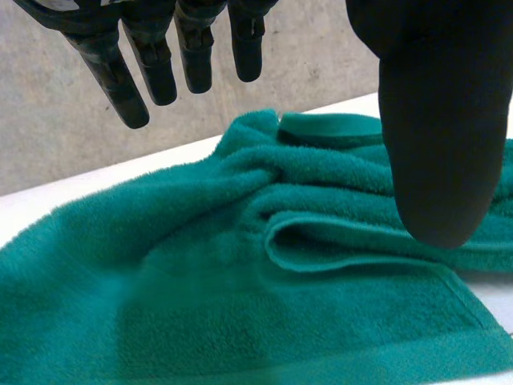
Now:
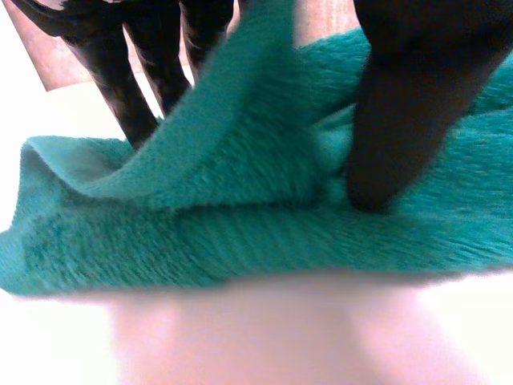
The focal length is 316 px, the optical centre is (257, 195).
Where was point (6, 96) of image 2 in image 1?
out of view
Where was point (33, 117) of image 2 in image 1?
out of view
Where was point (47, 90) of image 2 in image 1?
out of view
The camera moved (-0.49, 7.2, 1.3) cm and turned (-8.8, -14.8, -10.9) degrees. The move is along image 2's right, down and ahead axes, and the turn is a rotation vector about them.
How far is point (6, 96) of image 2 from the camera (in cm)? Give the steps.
In image 1: out of view, so can't triangulate
Estimated depth ~ 50.8 cm
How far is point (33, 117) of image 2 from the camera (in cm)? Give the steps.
In image 1: out of view, so can't triangulate
Estimated depth ~ 43.6 cm
